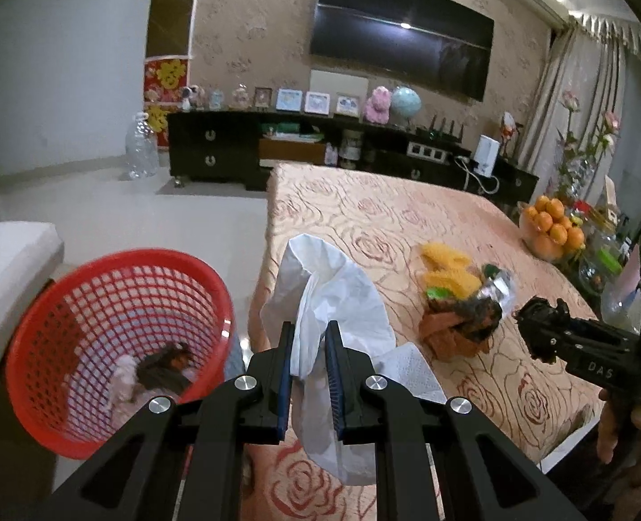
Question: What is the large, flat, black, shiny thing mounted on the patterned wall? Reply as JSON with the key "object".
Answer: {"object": "television"}

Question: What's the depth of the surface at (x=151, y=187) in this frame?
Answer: 1.37 meters

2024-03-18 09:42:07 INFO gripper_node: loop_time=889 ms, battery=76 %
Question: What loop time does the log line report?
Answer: The log line reports a loop time of 889 ms.

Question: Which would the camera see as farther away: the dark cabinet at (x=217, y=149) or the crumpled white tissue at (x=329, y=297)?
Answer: the dark cabinet

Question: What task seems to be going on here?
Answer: The gripper seems to be picking up crumpled items from the table, perhaps to put them in the basket.

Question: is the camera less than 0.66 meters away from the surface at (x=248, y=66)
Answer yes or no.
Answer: no

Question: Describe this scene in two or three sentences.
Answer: A black two-fingered gripper is in front of a table covered with a rose-patterned cloth, with a crumpled white sheet at its jaws and some colourful crumpled items further back. A red perforated basket stands to the left, and a bowl of orange fruit sits near the far right of the table. Behind them are a long dark cabinet with framed pictures and ornaments, a wall-mounted TV and pale curtains.

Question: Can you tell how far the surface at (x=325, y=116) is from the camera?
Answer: 1.26 meters

